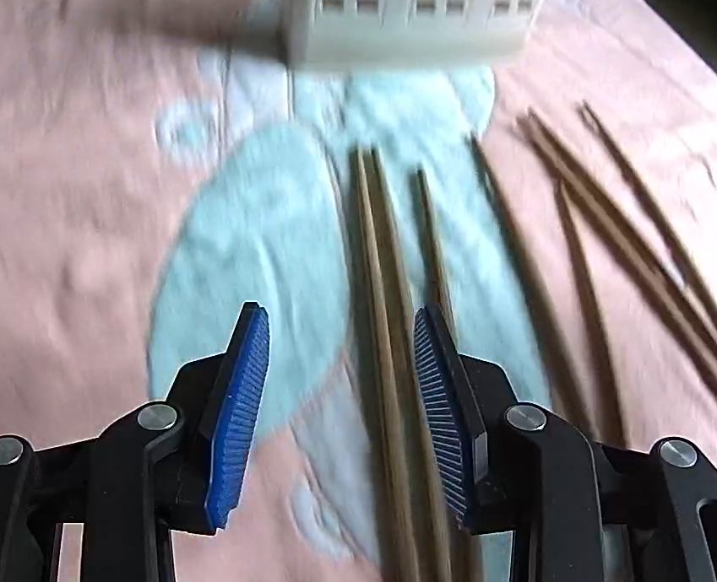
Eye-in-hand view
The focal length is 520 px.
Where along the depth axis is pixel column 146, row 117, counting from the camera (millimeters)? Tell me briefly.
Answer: The camera is 281 millimeters from pixel column 146, row 117.
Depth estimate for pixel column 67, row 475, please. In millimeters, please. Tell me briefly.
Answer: 72 millimeters or so.
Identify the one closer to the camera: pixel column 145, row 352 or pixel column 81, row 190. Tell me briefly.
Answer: Pixel column 145, row 352 is closest.
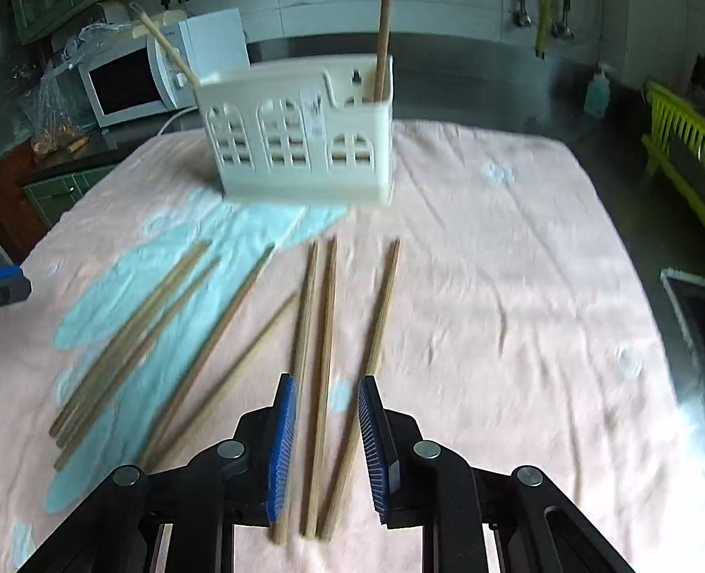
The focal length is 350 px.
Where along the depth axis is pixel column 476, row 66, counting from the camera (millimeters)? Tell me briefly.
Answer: The camera is 824 millimeters from pixel column 476, row 66.
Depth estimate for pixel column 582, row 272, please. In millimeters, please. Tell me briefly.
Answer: 270 millimeters or so.
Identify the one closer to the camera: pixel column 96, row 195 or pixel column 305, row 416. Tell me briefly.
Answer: Pixel column 305, row 416 is closest.
